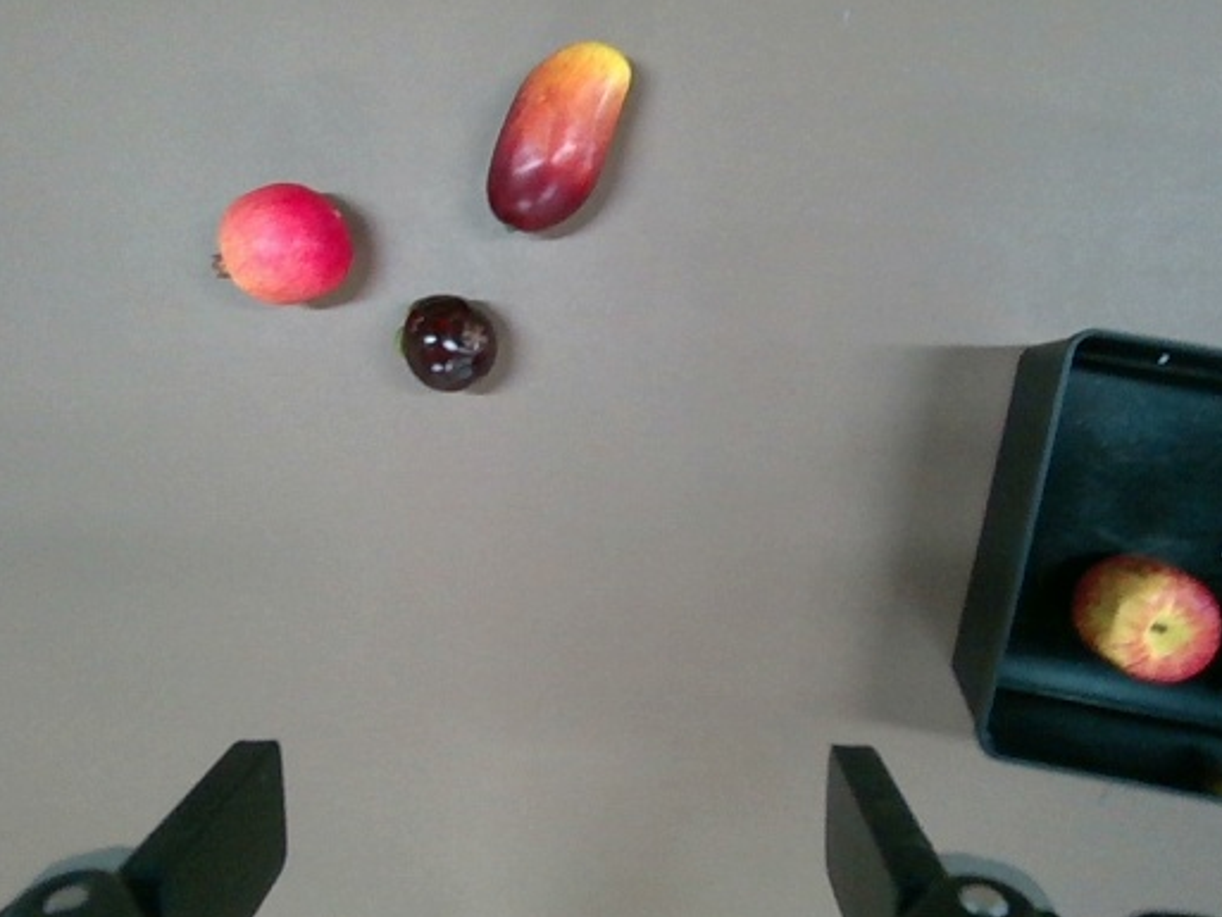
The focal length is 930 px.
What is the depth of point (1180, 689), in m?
0.591
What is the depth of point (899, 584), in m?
0.606
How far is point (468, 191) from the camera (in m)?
0.606
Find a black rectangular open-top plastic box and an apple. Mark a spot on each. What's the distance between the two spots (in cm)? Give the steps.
Black rectangular open-top plastic box: pixel (1142, 444), depth: about 57.6 cm
Apple: pixel (1142, 613), depth: about 52.4 cm
Offset across the image: about 10.1 cm
Depth offset = 57.6 - 52.4 = 5.2 cm
Total distance = sqrt(offset across the image^2 + depth offset^2) = sqrt(10.1^2 + 5.2^2) = 11.4 cm
